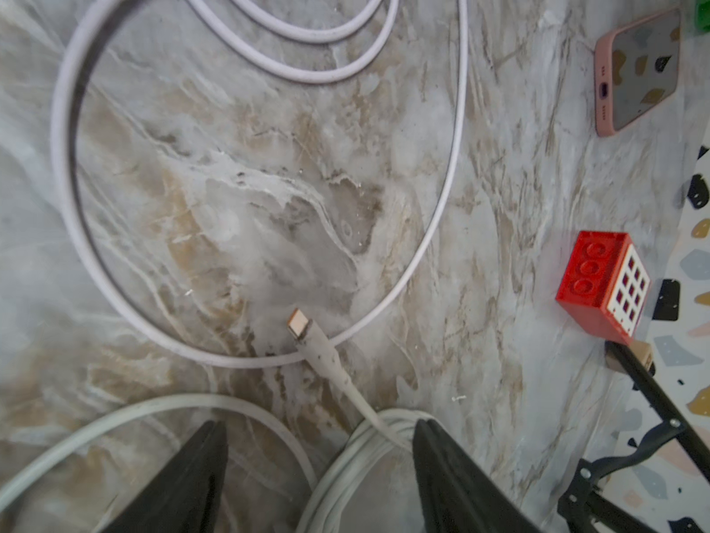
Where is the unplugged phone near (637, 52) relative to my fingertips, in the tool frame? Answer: right 26.4 centimeters / up 12.5 centimeters / forward 24.0 centimeters
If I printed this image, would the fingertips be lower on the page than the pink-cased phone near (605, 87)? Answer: yes
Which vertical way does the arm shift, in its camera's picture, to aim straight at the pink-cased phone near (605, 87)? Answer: up
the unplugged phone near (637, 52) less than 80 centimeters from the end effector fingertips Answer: yes
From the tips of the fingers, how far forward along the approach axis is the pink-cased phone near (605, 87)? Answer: ~21.3 centimeters
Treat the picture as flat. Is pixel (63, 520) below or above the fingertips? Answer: below
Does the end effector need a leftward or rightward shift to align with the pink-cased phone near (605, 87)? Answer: right
